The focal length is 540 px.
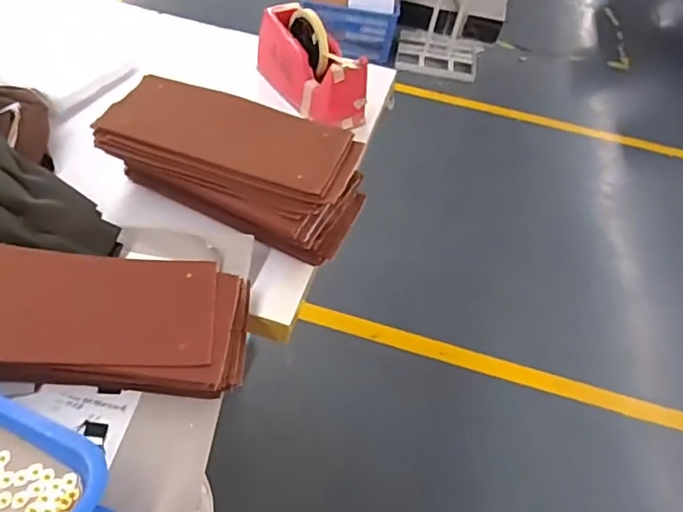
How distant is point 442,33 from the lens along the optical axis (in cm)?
217.2

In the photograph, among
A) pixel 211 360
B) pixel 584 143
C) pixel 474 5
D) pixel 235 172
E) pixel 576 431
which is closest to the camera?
pixel 211 360

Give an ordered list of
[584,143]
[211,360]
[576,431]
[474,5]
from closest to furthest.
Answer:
[211,360] < [576,431] < [474,5] < [584,143]

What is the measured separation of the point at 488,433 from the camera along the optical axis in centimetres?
149.6

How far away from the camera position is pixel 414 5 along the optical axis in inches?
85.48

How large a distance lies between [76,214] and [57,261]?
0.063 metres

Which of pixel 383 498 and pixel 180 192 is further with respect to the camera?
pixel 383 498

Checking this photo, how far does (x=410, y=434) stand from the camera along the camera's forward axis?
1.554 m

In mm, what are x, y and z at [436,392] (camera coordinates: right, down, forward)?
(260, 380, 1544)

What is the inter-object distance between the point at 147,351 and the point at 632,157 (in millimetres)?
2418

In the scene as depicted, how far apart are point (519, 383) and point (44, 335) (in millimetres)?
1264

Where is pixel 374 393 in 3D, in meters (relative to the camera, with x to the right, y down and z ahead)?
(0.092, 0.393, 1.573)

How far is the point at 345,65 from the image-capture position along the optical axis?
702 millimetres

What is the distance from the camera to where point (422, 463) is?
60.50 inches

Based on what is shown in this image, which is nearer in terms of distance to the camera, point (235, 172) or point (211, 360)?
point (211, 360)

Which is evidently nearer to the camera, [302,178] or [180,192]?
[302,178]

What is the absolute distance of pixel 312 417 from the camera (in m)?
1.554

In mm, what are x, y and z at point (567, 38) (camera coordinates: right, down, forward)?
(1017, -990, 2574)

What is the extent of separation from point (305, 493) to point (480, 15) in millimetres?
1937

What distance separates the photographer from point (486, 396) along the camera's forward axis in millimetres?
1504

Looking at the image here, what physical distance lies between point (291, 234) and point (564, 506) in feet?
4.072

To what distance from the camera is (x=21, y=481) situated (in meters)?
0.386

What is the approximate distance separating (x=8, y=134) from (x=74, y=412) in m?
0.349
